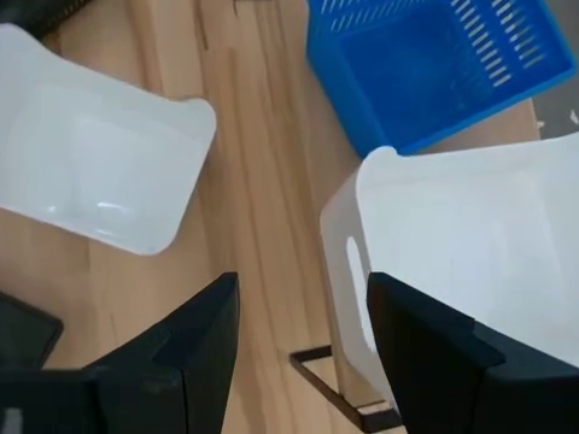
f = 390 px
So how far away from us is the spot at pixel (x=519, y=352) in this picture? Give it in cm. Format: JSON -> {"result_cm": 6.5}
what depth is the spot at pixel (x=159, y=207) at
Give it in cm. Format: JSON -> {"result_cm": 38.4}
Which one is closer to the lens, the spot at pixel (x=51, y=351) or the spot at pixel (x=355, y=59), in this image? Format: JSON -> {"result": "spot at pixel (x=51, y=351)"}
quick q: the spot at pixel (x=46, y=285) farther from cam than the spot at pixel (x=357, y=392)? Format: JSON -> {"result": true}
